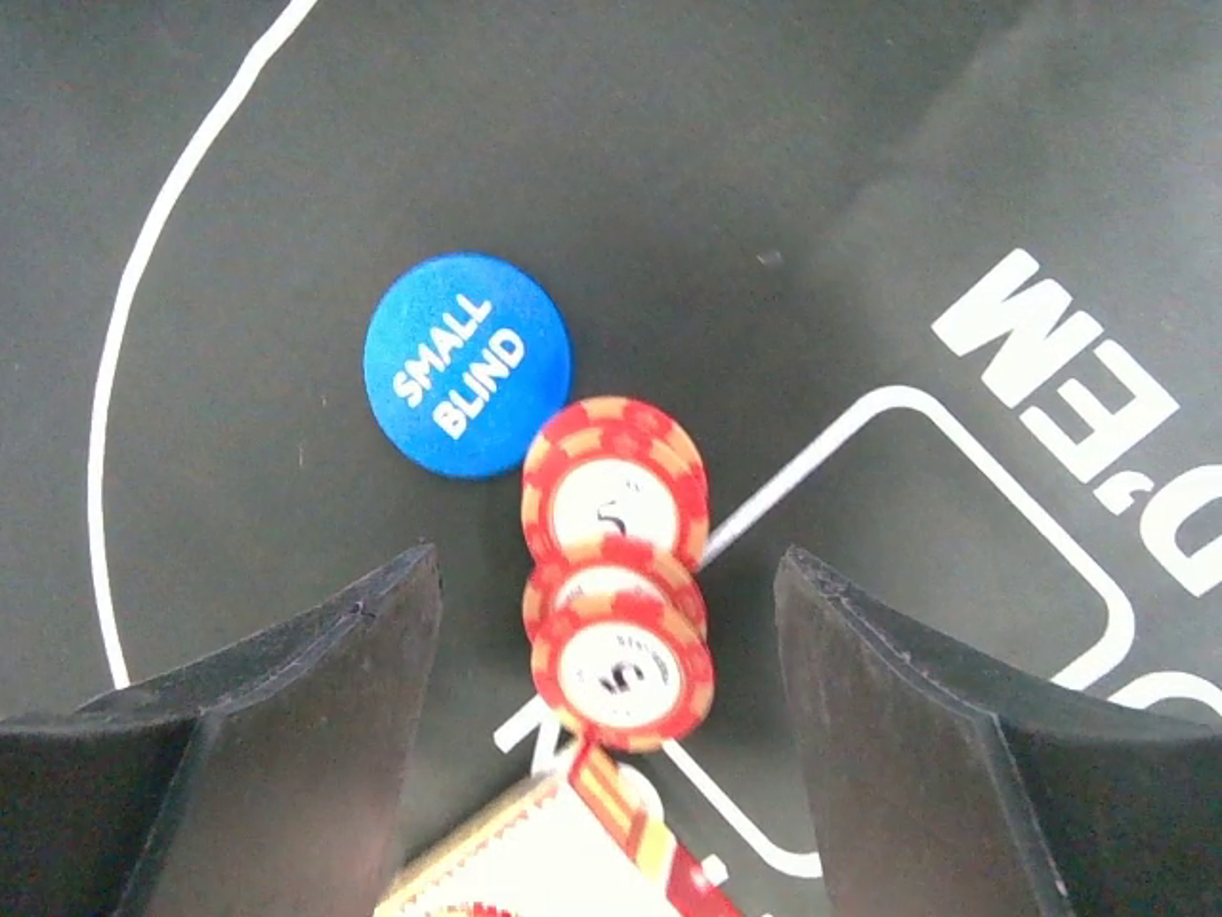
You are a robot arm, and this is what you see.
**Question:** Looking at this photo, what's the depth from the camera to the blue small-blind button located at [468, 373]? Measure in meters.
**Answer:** That's 0.166 meters.

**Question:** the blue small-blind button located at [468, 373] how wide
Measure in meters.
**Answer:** Around 0.047 meters, I'd say.

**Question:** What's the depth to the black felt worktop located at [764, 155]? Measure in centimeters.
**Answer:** Its depth is about 15.2 centimeters.

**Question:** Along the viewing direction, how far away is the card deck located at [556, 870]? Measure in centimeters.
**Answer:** Roughly 15.6 centimeters from the viewpoint.

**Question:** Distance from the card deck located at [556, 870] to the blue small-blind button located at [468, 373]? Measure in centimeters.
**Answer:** My estimate is 10.8 centimeters.

